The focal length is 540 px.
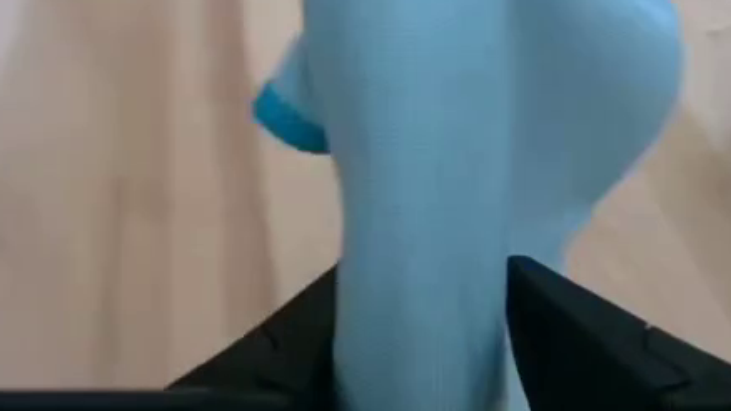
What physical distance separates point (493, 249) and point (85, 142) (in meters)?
0.265

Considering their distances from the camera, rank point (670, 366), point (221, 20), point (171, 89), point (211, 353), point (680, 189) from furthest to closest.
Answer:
point (221, 20) → point (171, 89) → point (680, 189) → point (211, 353) → point (670, 366)

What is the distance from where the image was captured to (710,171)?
10.70 inches

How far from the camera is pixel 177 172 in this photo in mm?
272

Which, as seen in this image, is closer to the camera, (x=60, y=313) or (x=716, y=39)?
(x=60, y=313)

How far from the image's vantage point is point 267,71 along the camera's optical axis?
0.311m

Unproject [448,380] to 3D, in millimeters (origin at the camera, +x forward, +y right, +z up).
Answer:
(73, 11, -23)

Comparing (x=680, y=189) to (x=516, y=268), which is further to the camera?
(x=680, y=189)

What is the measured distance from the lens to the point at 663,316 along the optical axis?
0.755ft

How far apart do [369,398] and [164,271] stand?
0.192m

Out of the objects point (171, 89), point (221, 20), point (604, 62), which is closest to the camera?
point (604, 62)

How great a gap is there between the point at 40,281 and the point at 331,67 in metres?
0.222

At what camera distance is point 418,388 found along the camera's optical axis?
2.81 inches

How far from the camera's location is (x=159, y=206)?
0.855ft

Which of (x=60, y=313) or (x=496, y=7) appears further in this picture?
(x=60, y=313)

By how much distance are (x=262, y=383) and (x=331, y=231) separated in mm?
193

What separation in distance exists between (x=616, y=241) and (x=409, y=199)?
0.213m

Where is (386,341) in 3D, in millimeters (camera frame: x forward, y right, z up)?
(71, 3, -18)

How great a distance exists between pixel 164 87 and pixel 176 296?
0.129 m

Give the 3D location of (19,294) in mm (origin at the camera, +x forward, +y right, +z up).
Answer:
(236, -149, -38)

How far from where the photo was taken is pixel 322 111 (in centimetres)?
7.8

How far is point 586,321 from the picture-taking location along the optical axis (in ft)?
0.247

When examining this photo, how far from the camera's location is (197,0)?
13.56 inches
